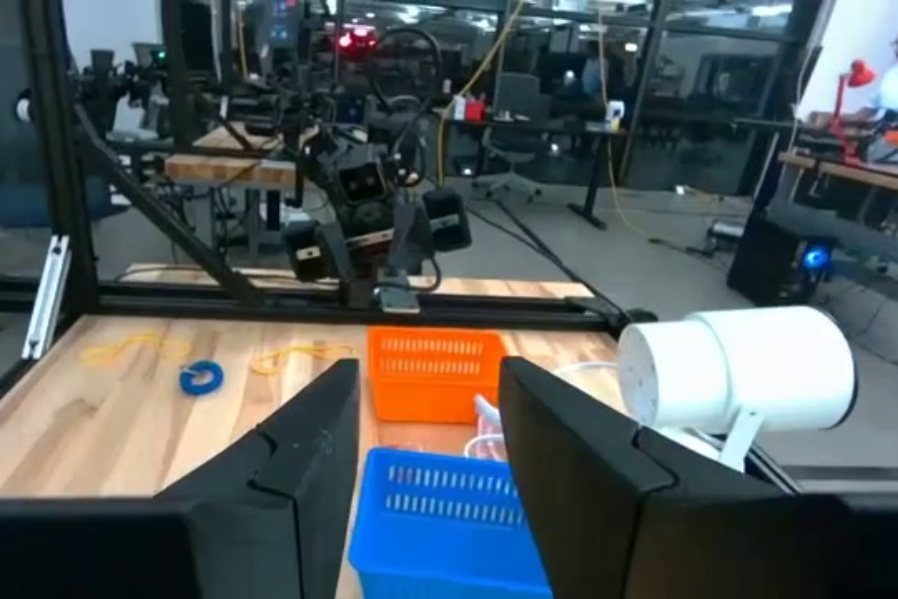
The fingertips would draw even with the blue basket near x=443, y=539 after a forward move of 0.231 m.
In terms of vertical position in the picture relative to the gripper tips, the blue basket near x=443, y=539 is further down.
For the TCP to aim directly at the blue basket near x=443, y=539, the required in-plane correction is 0.030 m right and 0.266 m down.
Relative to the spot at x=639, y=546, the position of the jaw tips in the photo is higher.
